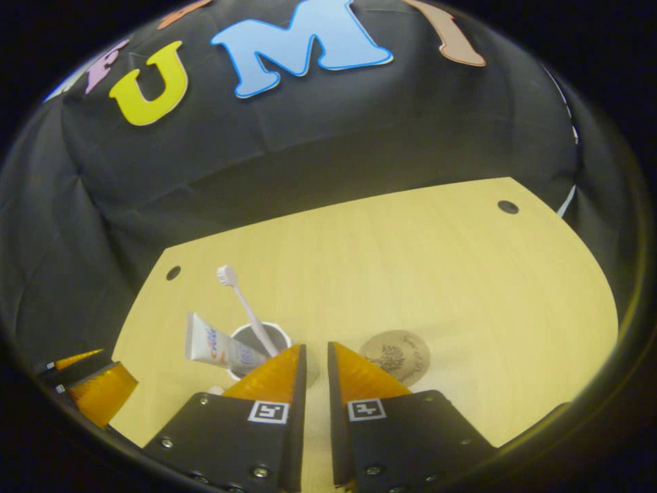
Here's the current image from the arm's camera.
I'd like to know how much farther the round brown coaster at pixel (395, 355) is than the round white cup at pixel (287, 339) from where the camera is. 49 millimeters
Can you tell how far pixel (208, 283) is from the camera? 459 millimeters
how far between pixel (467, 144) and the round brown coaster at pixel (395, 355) 574 millimeters
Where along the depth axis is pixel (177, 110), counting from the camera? 352 millimeters
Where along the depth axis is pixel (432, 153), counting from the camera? 468 millimeters
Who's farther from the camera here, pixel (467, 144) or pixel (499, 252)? pixel (467, 144)
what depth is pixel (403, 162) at 494 millimeters
